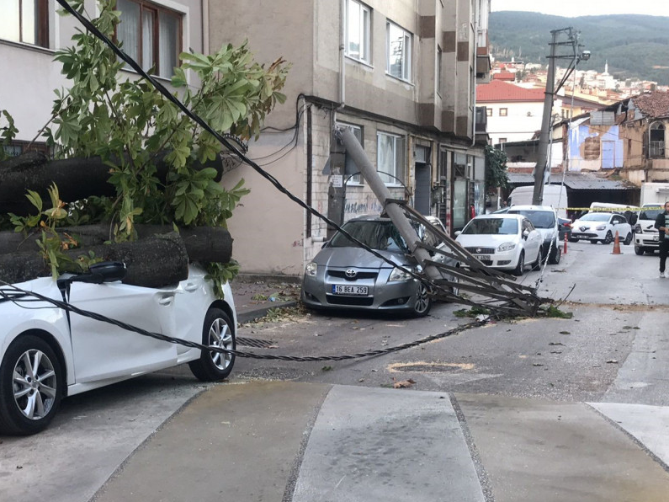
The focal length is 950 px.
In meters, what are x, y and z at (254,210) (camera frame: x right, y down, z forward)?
(-1.68, -0.84, 19.94)

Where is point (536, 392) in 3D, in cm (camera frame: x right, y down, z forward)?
(185, 130, 886)

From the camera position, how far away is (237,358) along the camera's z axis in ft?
34.1

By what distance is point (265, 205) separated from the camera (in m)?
19.8

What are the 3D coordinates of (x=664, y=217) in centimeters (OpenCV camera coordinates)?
(814, -82, 2406)

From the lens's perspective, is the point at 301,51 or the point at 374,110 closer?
the point at 301,51

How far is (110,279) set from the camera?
7390 millimetres

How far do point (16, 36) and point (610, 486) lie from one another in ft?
38.0

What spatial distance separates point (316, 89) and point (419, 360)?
10.2 meters

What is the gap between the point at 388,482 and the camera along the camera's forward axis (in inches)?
219

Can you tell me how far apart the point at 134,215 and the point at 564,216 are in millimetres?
44013

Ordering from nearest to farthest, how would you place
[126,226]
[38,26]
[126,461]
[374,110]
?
[126,461] → [126,226] → [38,26] → [374,110]

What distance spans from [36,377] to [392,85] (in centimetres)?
1985

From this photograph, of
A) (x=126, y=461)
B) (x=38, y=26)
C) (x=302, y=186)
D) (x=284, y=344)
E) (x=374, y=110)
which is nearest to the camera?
(x=126, y=461)

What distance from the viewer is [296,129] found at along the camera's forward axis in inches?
768

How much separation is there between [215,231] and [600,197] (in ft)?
235

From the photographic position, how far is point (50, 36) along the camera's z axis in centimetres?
1477

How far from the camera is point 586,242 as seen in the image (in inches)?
1798

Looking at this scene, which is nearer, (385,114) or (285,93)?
(285,93)

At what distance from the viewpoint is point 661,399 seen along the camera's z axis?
8.61 m

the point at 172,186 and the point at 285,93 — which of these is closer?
the point at 172,186

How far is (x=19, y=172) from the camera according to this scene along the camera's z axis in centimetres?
769

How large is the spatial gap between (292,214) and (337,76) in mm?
3481
